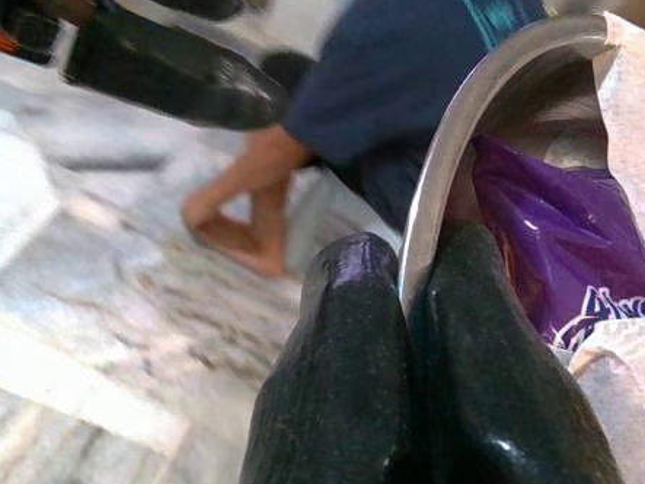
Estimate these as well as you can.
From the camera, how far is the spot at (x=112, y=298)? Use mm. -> 1004
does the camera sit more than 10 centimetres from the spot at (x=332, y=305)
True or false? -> false
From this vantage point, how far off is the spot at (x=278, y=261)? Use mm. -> 1130
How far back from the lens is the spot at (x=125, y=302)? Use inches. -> 39.6
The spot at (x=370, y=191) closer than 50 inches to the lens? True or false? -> true
